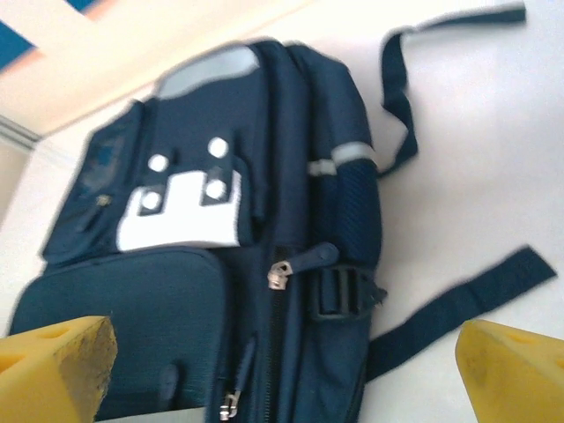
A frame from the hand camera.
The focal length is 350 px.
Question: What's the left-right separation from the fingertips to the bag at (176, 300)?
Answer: Estimate: 6.7 cm left.

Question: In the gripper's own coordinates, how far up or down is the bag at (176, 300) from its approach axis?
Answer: It's 7.4 cm down in the gripper's frame.

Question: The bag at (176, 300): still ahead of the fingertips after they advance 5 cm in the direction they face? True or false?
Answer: True.

